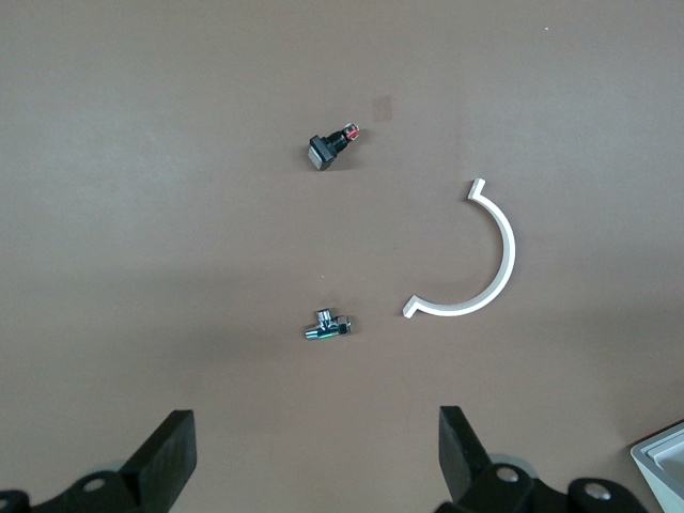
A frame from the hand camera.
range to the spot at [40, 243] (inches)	22
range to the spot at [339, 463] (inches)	23
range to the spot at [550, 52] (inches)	19
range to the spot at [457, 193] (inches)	20
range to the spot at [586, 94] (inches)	20
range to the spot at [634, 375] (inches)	21
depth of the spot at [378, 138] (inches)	20
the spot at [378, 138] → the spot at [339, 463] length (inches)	18
